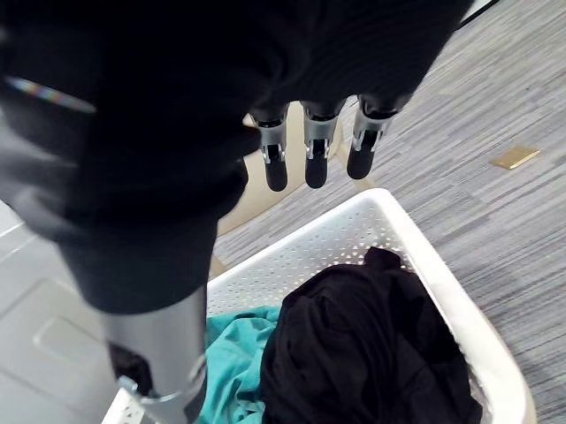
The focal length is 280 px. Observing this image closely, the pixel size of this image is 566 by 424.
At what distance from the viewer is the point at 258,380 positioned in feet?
0.96

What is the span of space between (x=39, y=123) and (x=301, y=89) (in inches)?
2.32

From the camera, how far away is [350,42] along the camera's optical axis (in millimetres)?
64

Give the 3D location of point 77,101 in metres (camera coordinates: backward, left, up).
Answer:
(-0.045, 0.031, 0.020)

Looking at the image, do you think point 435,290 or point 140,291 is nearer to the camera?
point 140,291

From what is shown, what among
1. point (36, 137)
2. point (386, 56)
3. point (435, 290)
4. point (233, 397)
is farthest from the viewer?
point (233, 397)

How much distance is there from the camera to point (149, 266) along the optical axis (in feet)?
0.21

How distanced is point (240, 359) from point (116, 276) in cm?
29.7

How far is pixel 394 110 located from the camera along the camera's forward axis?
12.4 centimetres

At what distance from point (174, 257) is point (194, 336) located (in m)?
0.03

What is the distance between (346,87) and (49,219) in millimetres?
77

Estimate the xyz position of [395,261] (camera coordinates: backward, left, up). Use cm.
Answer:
(-29.8, -13.4, -3.8)

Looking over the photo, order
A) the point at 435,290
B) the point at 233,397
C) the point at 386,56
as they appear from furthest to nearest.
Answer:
1. the point at 233,397
2. the point at 435,290
3. the point at 386,56

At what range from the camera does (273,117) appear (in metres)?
0.14

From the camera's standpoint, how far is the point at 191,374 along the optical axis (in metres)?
0.09

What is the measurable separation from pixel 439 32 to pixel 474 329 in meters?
0.17

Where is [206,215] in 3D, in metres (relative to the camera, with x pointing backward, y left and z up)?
(-0.063, 0.014, 0.002)

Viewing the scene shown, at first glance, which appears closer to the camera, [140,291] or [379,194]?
[140,291]

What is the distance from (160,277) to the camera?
6.5cm

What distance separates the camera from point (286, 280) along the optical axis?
14.86 inches

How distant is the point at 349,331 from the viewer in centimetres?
23.9

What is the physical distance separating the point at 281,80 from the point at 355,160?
0.427ft

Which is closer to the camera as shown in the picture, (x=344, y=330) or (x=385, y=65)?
(x=385, y=65)
